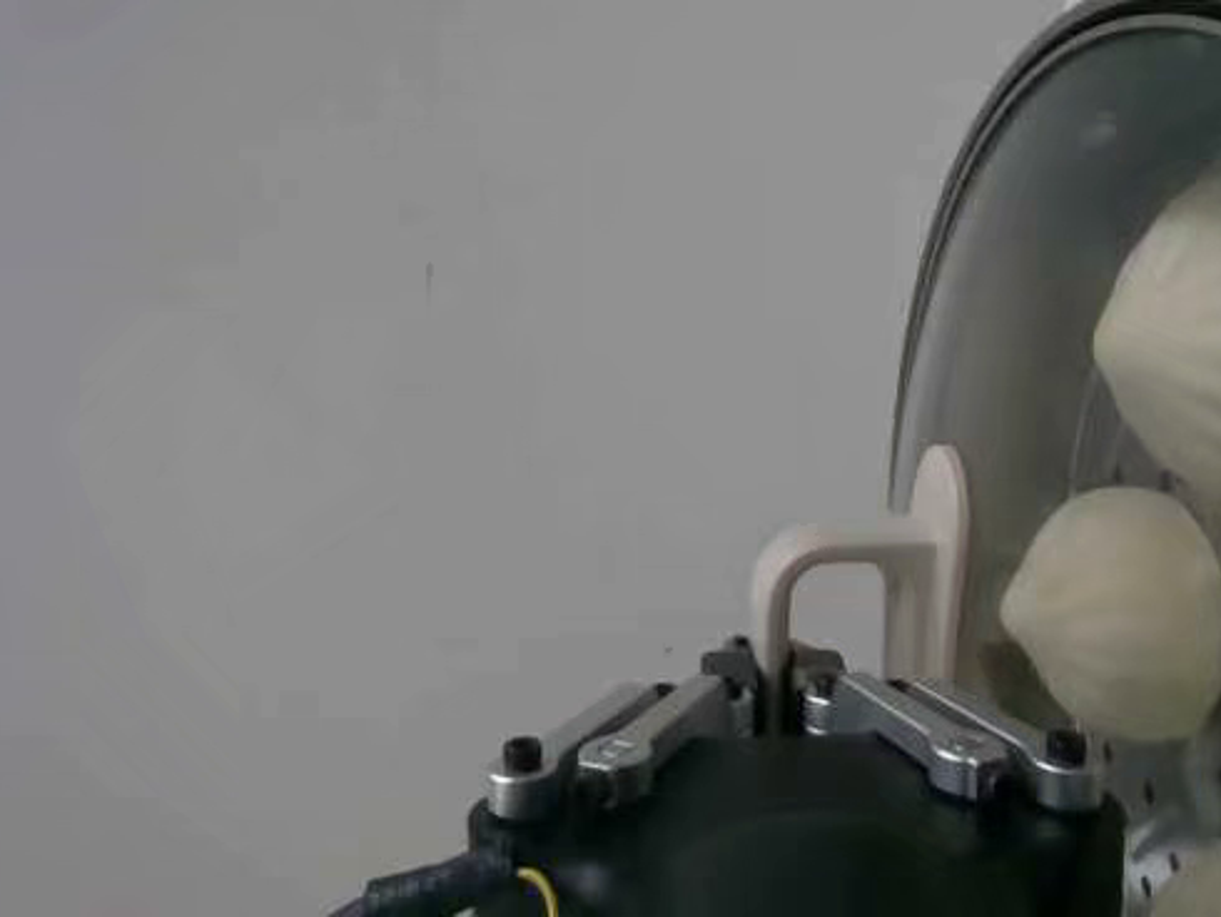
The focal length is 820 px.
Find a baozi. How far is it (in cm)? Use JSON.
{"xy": [1112, 606], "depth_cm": 23.8}
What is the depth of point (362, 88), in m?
0.47
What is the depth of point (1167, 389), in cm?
18.3
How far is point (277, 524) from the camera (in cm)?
49.1
